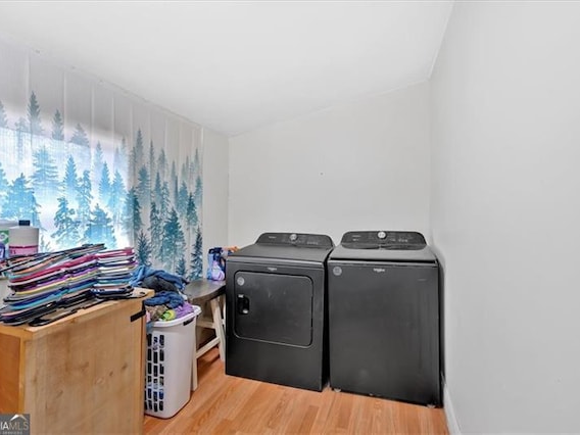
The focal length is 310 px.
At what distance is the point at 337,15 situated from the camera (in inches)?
61.3

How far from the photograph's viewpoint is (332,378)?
207cm

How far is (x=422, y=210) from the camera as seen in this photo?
2.67 meters

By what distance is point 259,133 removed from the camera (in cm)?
320

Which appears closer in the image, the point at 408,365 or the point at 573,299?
the point at 573,299

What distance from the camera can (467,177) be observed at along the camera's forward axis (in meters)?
1.35

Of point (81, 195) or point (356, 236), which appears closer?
point (81, 195)

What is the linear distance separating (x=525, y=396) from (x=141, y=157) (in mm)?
2316

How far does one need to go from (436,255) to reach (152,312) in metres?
1.90

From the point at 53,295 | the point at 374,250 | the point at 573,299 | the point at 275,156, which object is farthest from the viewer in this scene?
the point at 275,156

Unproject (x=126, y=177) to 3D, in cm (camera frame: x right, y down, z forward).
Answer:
(-107, -26, 202)

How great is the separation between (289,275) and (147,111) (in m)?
1.54

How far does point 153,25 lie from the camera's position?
144 cm

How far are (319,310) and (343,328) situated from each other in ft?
0.64

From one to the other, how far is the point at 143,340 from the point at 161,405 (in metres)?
0.52

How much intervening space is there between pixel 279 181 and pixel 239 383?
1.83 meters

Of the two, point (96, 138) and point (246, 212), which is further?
point (246, 212)

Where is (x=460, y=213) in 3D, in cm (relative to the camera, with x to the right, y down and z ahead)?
(82, -2, 147)

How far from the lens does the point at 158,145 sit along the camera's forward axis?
231 cm

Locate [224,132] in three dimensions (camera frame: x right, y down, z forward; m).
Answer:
(-0.67, -0.87, 3.14)

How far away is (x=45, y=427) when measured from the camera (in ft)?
3.63

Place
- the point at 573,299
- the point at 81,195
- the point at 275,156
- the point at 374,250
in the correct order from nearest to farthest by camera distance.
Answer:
1. the point at 573,299
2. the point at 81,195
3. the point at 374,250
4. the point at 275,156

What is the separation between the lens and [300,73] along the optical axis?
2122mm
